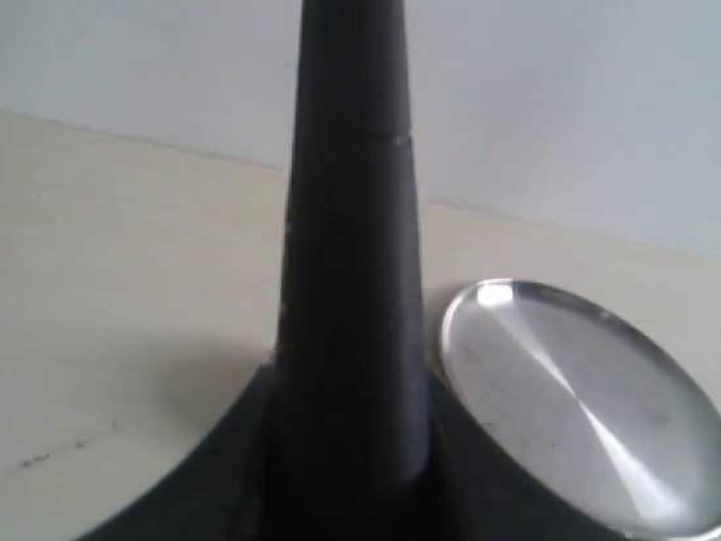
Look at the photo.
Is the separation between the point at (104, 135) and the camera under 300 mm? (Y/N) N.
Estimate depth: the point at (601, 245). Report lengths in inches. Close to 30.9 in.
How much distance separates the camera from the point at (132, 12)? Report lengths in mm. About 551 mm from the camera.
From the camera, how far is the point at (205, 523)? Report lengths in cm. Depth: 6.9 cm.
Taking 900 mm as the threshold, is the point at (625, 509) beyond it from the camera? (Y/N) N.
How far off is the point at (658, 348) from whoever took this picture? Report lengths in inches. 24.5 in or so.
